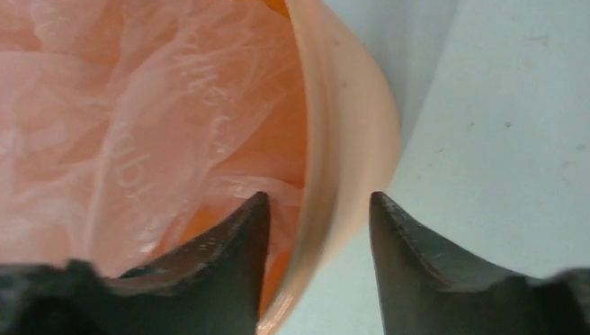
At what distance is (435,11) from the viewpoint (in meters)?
0.32

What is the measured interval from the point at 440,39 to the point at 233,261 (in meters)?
0.30

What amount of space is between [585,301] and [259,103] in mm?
144

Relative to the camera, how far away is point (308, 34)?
0.12m

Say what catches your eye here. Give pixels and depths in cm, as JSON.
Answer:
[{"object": "bag", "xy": [116, 73], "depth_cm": 18.2}]

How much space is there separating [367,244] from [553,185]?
0.17 metres

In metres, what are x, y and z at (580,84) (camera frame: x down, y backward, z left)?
(-0.064, -0.281, -0.221)

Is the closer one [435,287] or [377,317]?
[435,287]

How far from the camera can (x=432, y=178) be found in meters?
0.34

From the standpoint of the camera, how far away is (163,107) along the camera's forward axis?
0.17 meters

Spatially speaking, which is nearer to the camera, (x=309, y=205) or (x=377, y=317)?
(x=309, y=205)

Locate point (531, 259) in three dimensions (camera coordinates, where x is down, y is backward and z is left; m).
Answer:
(0.075, -0.305, -0.193)

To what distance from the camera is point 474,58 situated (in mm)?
313

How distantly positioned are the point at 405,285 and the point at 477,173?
0.26m

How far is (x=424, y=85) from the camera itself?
1.090 ft

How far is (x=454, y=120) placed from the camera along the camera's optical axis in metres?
0.32

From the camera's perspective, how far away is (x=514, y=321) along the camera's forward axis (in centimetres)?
4.5

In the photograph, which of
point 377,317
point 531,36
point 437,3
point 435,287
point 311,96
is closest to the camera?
point 435,287
